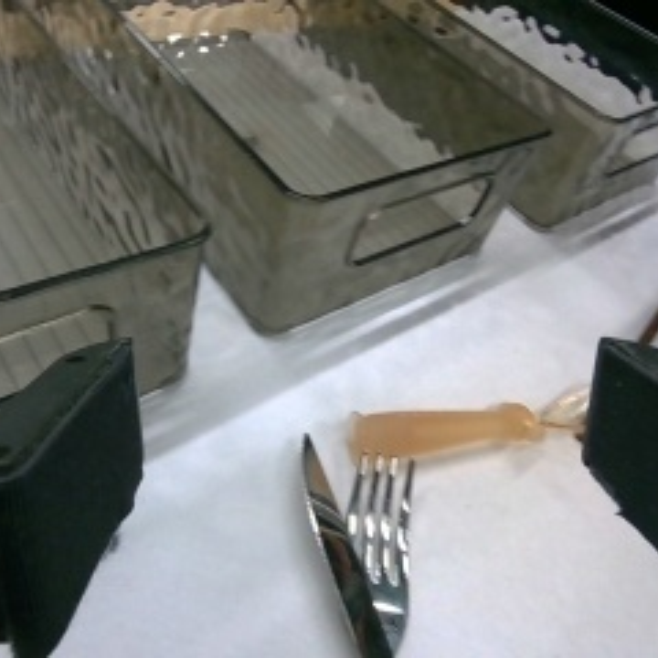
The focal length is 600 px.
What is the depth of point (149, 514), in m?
0.198
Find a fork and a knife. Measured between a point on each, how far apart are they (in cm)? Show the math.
Fork: pixel (376, 516), depth ≈ 21.6 cm
Knife: pixel (327, 525), depth ≈ 20.1 cm
Gap in the image plane ≈ 1.8 cm
Depth gap = 21.6 - 20.1 = 1.5 cm
Straight-line distance = sqrt(gap in the image plane^2 + depth gap^2) = sqrt(1.8^2 + 1.5^2) = 2.3 cm
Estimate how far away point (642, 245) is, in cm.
37.3
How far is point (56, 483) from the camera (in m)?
0.069
